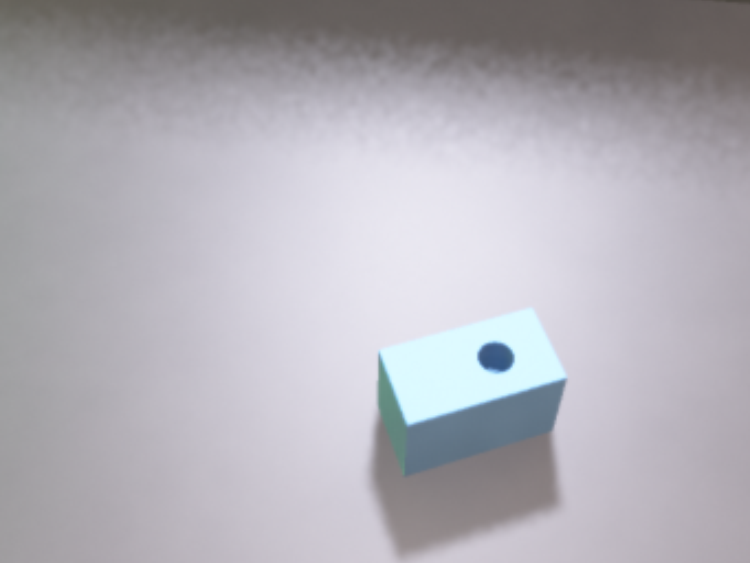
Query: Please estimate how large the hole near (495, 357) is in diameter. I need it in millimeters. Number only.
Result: 18
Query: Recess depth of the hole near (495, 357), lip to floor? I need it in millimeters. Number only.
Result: 25
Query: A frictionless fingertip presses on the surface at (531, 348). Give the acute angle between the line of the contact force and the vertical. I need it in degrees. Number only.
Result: 0
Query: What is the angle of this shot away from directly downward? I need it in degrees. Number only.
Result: 36
